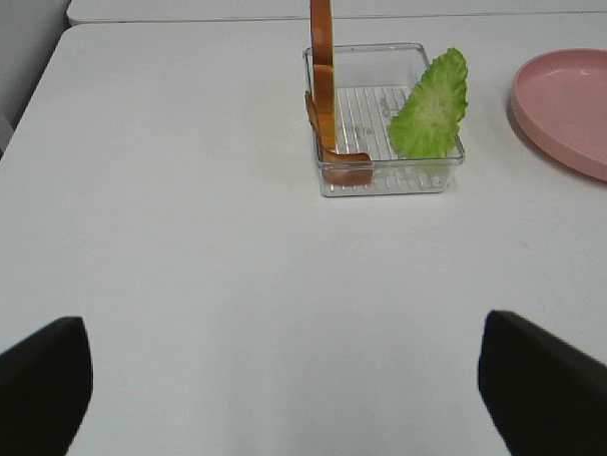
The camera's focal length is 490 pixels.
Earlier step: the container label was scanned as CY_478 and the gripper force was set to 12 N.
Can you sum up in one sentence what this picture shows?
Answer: A pale tabletop holds a clear container with a leafy item and an upright strip-like object at it, with part of a round item at the right edge and dark gripper fingers in the lower corners.
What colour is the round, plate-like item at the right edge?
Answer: Dusty pink
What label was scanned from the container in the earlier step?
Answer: The scanned container label was CY_478.
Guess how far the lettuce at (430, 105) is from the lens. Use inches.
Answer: 20.1
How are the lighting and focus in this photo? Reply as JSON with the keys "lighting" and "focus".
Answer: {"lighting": "bright", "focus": "mostly sharp"}
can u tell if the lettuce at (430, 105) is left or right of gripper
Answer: right
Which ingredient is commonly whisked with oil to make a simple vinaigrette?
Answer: Vinegar
